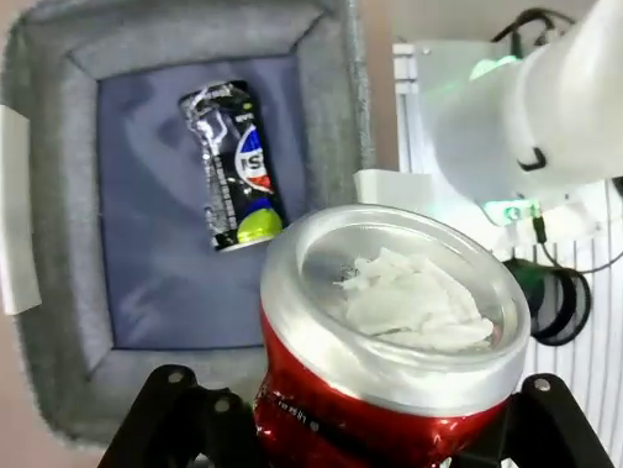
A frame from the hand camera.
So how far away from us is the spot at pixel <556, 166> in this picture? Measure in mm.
307 millimetres

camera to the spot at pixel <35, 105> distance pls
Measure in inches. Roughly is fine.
10 inches

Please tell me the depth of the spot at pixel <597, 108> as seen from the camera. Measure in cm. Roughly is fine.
24 centimetres

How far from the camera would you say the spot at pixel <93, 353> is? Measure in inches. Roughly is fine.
12 inches

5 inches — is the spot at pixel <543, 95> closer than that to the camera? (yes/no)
No

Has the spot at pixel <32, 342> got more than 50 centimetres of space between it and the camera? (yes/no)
No

